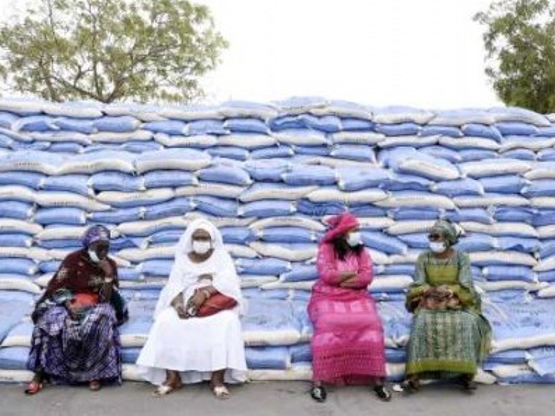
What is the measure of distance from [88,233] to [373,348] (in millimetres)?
2125

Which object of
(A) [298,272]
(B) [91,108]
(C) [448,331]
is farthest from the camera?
(B) [91,108]

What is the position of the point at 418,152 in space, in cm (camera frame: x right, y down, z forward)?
(125, -49, 546)

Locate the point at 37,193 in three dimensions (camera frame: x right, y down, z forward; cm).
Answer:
(-196, -12, 522)

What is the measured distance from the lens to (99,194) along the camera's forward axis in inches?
206

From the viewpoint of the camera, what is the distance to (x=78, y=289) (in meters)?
4.43

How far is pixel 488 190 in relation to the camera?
518cm

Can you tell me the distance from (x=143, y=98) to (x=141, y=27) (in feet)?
6.74

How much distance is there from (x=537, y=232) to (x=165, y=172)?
3.16 meters

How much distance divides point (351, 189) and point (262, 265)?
38.2 inches

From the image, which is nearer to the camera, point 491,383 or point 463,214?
point 491,383

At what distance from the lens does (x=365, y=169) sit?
534 cm

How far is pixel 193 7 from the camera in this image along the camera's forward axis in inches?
754

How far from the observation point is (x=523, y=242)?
16.7 feet

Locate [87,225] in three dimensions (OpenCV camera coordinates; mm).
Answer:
(-1554, 143, 5211)

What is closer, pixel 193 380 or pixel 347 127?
pixel 193 380

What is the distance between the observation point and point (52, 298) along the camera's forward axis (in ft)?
14.3

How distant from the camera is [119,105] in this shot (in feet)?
20.0

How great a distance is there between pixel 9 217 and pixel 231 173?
5.96ft

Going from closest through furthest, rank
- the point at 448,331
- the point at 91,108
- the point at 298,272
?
the point at 448,331 → the point at 298,272 → the point at 91,108

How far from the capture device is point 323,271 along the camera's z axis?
4457mm

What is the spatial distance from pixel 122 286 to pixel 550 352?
333cm
